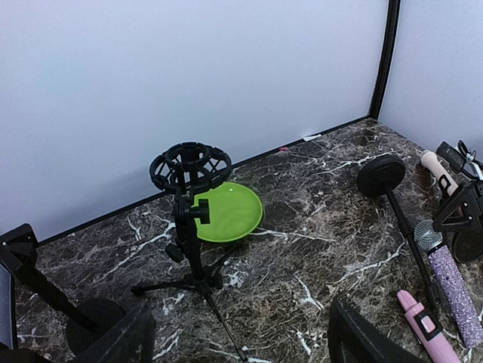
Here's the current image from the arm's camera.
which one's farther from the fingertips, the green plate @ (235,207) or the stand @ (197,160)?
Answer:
the green plate
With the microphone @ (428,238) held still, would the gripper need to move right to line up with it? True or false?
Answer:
true
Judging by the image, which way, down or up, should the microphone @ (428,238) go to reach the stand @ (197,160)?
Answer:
up
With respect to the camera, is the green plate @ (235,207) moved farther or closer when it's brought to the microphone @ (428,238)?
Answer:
closer
